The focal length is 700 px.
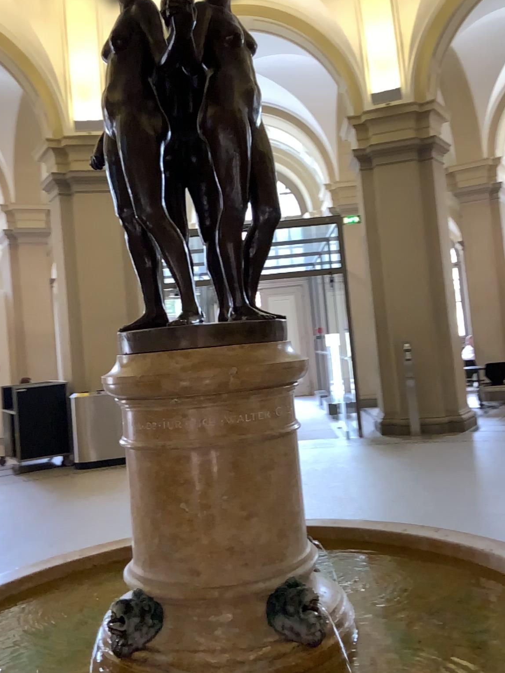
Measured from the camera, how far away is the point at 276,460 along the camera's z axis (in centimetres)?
169

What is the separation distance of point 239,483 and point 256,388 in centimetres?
22

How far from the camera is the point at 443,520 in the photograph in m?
2.48

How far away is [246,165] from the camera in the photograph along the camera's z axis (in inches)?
68.0

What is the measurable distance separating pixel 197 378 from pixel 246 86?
742mm

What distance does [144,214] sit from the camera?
5.54 ft

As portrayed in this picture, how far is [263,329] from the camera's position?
5.51 ft

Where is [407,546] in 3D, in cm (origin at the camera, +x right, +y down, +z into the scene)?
(53, 72, 243)

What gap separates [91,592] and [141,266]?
1262 millimetres

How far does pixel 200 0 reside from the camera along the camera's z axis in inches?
69.8

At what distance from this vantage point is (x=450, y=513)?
2.60 metres

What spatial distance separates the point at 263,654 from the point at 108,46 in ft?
4.82

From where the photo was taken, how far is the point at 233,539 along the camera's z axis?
163cm

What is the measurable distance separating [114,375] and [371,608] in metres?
1.04

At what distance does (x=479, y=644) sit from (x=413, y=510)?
918 millimetres

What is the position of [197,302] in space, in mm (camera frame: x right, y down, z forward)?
(-150, -91, 1892)

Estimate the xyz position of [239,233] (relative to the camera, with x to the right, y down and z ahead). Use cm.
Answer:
(-3, -26, 174)

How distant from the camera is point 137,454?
1.68 metres

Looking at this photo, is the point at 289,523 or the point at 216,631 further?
the point at 289,523
